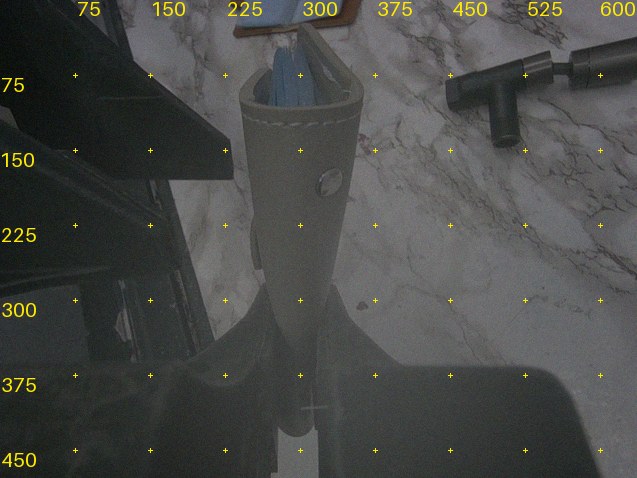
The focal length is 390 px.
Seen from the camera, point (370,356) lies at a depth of 8.1 cm.
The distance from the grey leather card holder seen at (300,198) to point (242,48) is 44.7 cm.
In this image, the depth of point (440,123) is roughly 32.7 cm.
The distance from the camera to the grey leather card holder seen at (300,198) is 7.9 cm.
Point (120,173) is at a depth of 14.8 cm.
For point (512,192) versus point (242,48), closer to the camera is point (512,192).
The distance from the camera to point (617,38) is 28.8 cm.
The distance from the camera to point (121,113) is 13.6 cm.
